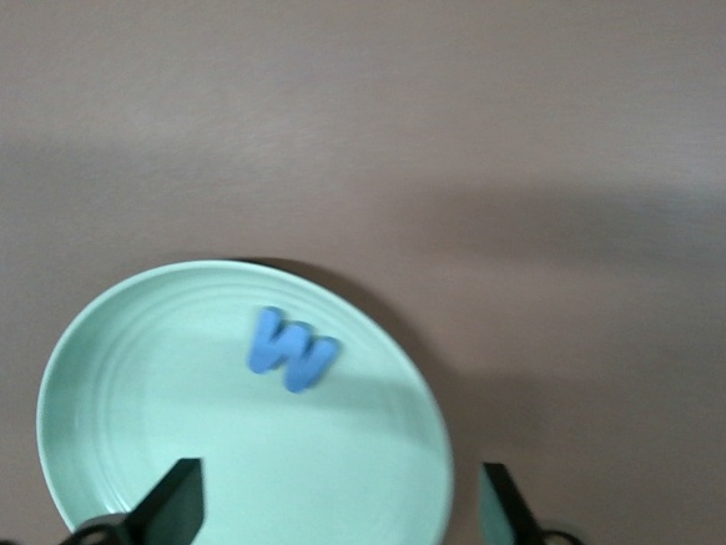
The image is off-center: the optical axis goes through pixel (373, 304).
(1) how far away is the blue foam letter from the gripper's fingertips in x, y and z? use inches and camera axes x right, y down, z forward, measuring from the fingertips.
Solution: (-1.3, -1.7, 2.3)
